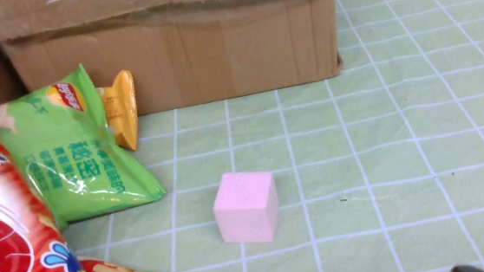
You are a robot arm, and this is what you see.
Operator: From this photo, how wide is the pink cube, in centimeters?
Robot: 4.7
